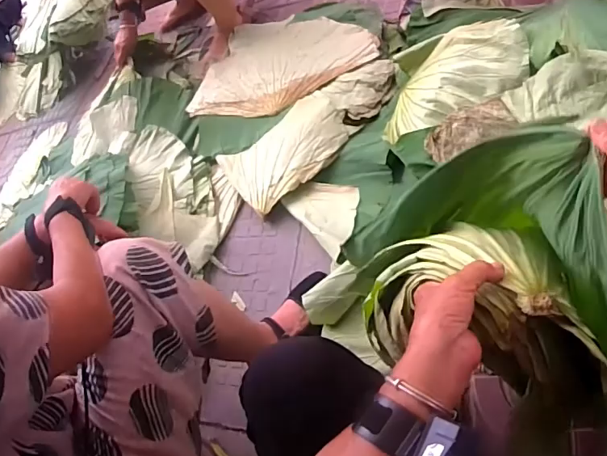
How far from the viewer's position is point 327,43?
3.928 ft

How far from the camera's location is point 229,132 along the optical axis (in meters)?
1.214

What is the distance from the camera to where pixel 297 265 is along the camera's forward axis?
0.981 meters

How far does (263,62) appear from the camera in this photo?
4.171 feet

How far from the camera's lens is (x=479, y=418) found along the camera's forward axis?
695 millimetres

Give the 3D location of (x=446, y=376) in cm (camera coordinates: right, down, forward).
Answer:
(9.5, 10.9, 34.0)

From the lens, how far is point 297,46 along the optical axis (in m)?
1.238

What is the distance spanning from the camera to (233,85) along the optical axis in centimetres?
124.3

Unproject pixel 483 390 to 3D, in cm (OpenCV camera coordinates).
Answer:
(26.2, 26.5, 72.7)

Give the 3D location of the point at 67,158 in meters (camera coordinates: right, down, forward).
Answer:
(-0.814, -0.173, 1.510)

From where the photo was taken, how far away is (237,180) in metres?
1.132

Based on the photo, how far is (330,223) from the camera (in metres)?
0.970

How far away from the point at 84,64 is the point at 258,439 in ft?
6.071
